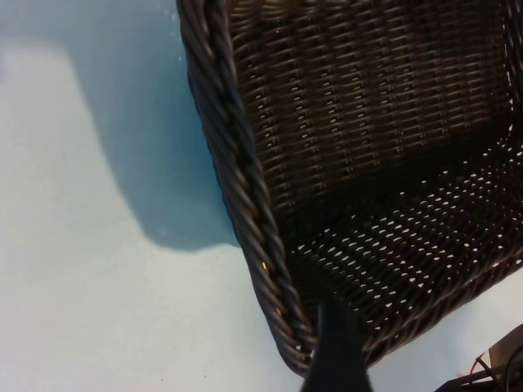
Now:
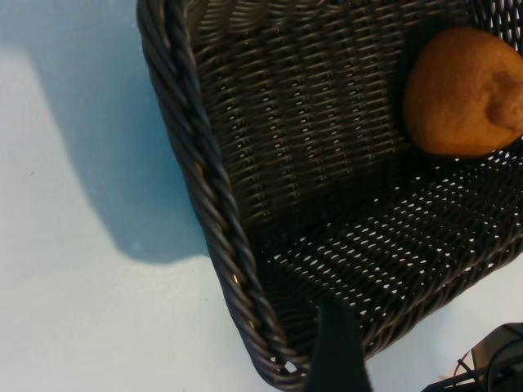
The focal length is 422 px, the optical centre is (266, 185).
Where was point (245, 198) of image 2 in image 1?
[271, 188]
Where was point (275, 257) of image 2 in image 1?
[299, 248]
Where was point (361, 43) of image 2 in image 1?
[393, 34]
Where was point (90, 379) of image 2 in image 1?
[116, 360]
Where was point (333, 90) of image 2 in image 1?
[363, 80]
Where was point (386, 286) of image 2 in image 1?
[411, 279]
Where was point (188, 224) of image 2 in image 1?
[214, 211]
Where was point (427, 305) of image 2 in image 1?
[454, 300]
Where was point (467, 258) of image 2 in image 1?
[495, 254]
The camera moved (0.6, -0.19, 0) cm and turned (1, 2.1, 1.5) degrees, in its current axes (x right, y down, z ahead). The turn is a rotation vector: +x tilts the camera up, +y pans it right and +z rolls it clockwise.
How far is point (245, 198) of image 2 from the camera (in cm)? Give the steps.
Same point in image 1: (271, 188)
Lens distortion: small
With the camera's turn undone = (271, 188) rotated by (-1, -2.1, -1.5) degrees = (256, 195)
Parallax in x = 256 − 245 = 11 px
Pixels from centre = 256 − 266 = -10 px
Depth = (focal length × move right − pixels from centre × move ahead) ÷ parallax = (422 × 0.6 − (-10) × 0) ÷ 11 = (253.2 − 0) ÷ 11 = 253.2 ÷ 11 = 23.0 cm
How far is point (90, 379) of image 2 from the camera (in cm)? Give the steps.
Same point in image 1: (116, 360)
Lens distortion: small
With the camera's turn undone = (116, 360) rotated by (-1, -2.1, -1.5) degrees = (102, 375)
Parallax in x = 102 − 90 = 12 px
Pixels from centre = 102 − 266 = -164 px
Depth = (focal length × move right − pixels from centre × move ahead) ÷ parallax = (422 × 0.6 − (-164) × 0) ÷ 12 = (253.2 − 0) ÷ 12 = 253.2 ÷ 12 = 21.1 cm
